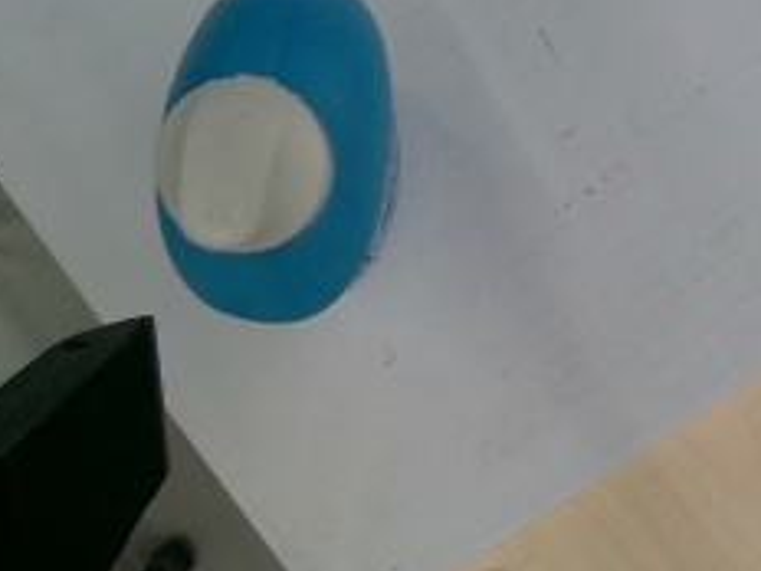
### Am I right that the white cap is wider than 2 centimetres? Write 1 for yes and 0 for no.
1

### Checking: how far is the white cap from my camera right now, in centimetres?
12.3 centimetres or so.

